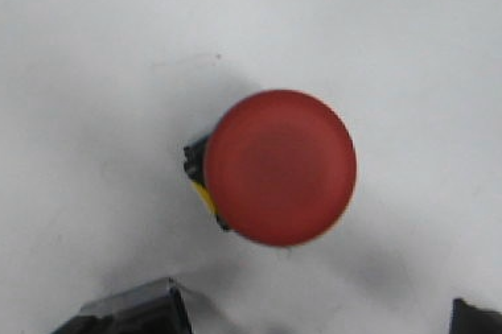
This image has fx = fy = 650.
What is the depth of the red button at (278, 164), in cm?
16.6
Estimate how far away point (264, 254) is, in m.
0.236
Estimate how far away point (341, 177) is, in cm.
16.6
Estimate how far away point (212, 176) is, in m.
0.163
